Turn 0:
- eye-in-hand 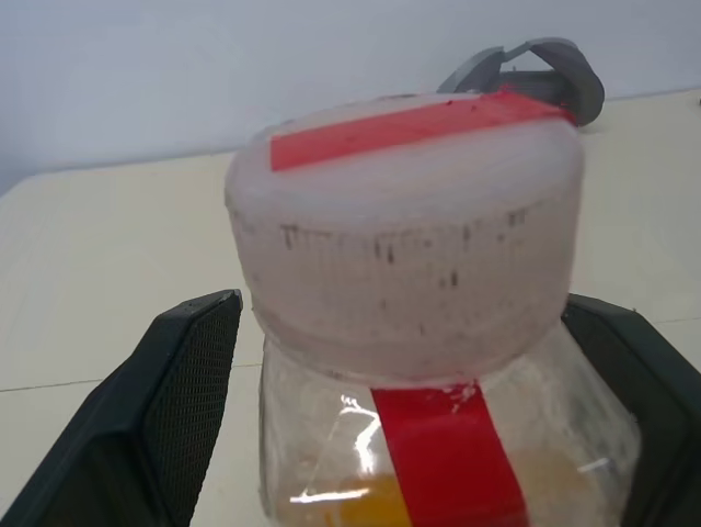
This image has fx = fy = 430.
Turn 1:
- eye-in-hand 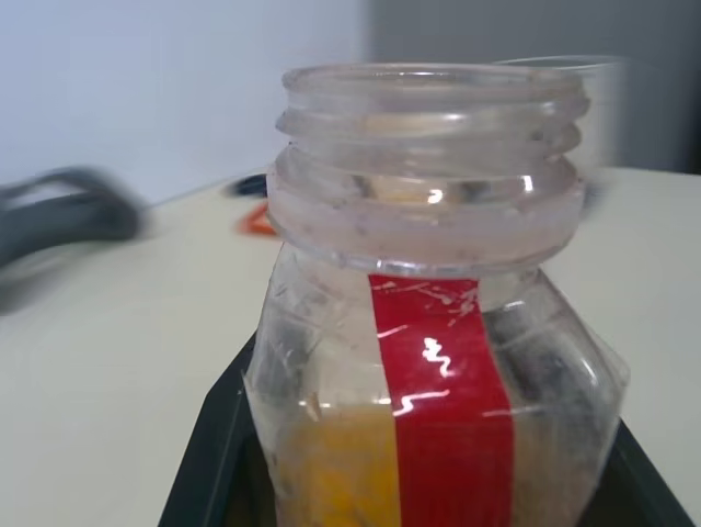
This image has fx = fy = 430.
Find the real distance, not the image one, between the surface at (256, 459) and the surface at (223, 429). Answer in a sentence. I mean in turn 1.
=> The surface at (256, 459) and the surface at (223, 429) sit about 0.6 cm from each other.
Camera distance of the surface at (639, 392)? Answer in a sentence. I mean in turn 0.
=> The camera sees the surface at (639, 392) at a depth of 6.4 cm.
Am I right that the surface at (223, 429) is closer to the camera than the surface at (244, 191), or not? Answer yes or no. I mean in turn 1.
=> Yes
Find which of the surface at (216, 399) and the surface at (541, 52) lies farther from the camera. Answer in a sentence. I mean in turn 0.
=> In terms of distance to the camera, between the surface at (216, 399) and the surface at (541, 52) the larger belongs to the surface at (541, 52).
